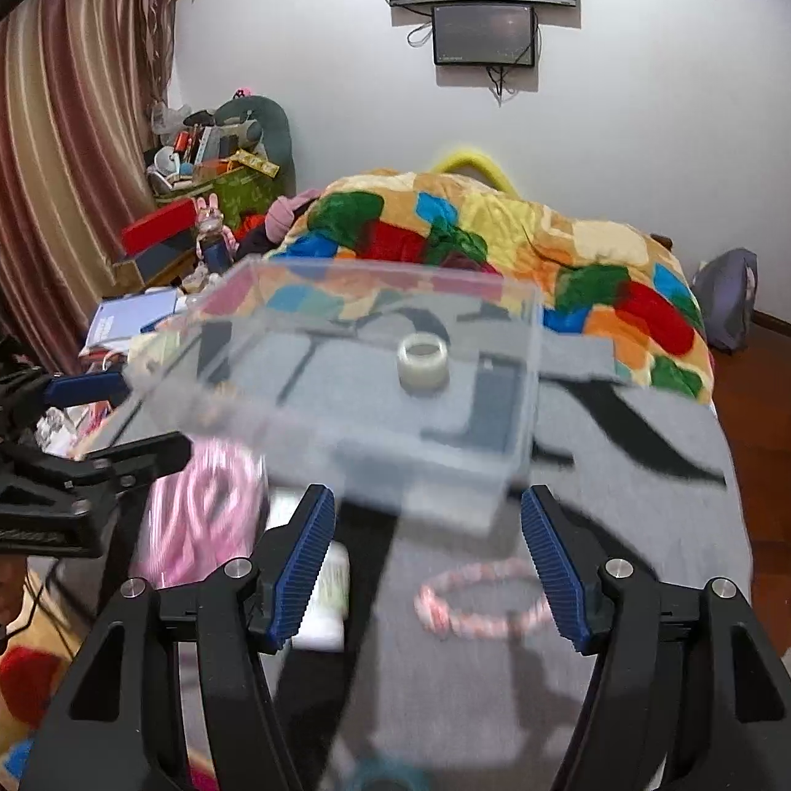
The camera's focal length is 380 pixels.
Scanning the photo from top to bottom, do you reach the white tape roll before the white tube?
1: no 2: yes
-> 2: yes
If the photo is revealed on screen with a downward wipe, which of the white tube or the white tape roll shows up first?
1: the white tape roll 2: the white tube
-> 1: the white tape roll
